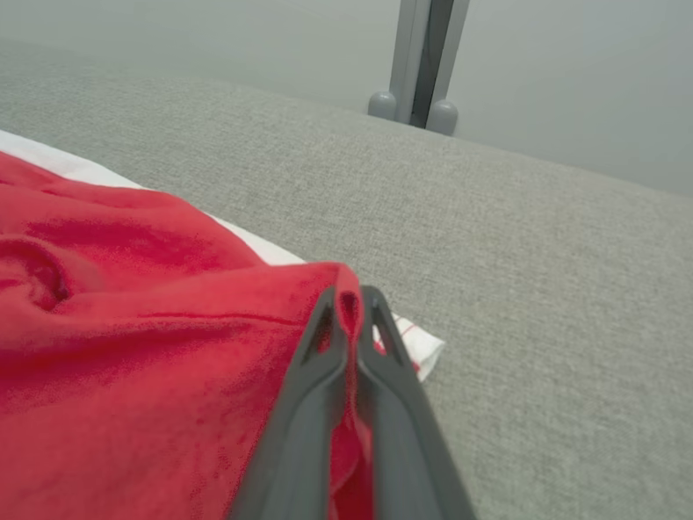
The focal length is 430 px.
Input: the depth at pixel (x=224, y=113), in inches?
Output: 11.1 in
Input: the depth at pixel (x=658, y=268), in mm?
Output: 190 mm
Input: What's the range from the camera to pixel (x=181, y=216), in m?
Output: 0.157 m
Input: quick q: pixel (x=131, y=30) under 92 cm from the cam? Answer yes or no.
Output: yes
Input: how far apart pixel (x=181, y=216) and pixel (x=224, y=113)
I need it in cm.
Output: 14.7 cm
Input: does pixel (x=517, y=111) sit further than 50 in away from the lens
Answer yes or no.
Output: no
